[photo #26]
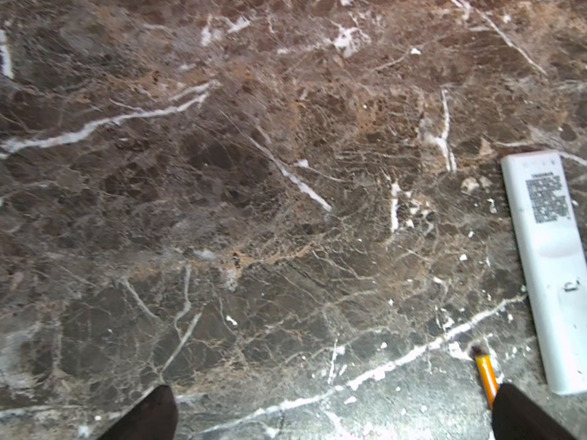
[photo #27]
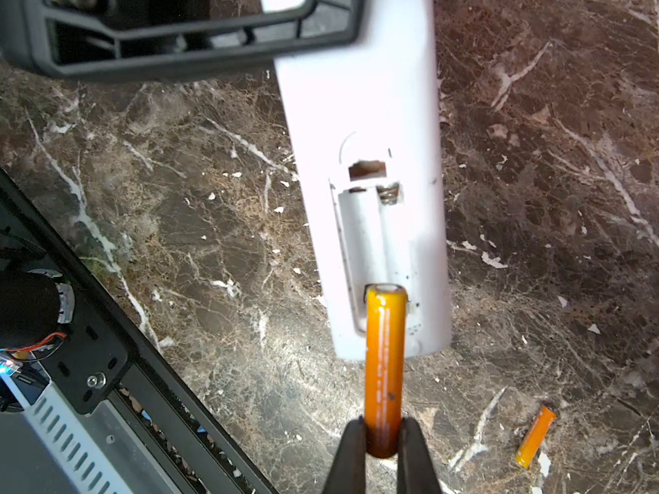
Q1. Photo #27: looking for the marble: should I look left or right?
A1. right

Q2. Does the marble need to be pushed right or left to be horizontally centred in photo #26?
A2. right

